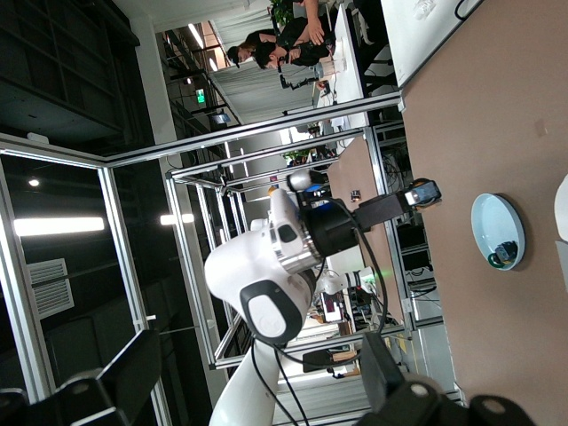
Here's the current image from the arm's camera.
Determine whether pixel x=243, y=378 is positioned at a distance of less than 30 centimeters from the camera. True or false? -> false
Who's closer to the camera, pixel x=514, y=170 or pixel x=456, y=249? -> pixel x=514, y=170
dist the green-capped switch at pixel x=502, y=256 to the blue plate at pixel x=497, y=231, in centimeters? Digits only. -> 6.4
